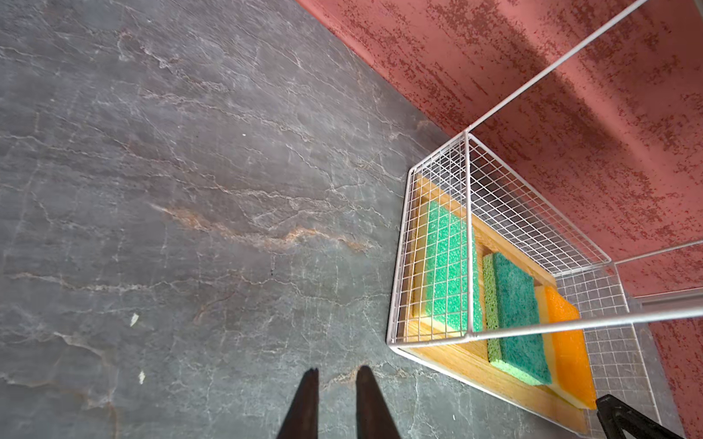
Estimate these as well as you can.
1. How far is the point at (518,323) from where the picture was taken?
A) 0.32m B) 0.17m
A
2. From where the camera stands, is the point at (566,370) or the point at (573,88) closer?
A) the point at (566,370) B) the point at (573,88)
A
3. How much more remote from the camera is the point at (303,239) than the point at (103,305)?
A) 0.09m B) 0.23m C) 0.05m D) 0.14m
A
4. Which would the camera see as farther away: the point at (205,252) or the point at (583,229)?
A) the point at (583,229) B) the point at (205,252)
A
